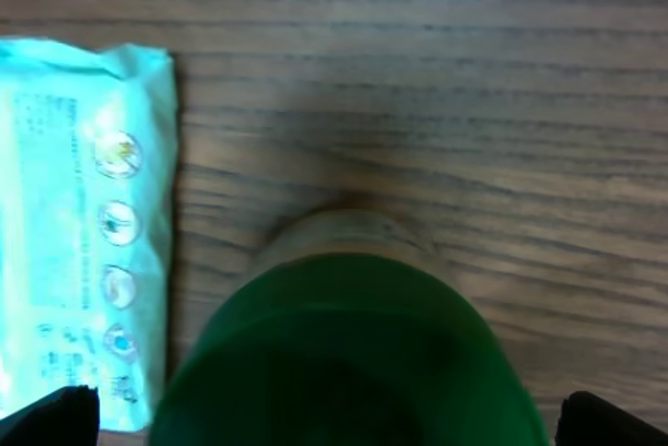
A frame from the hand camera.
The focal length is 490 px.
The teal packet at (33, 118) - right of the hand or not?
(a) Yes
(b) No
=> b
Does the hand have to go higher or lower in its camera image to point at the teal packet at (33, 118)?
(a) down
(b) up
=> b
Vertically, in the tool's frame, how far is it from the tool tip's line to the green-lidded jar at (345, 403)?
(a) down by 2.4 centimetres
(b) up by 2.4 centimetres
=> b
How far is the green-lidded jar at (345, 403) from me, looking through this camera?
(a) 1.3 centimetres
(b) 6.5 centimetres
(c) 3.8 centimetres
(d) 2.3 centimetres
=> b
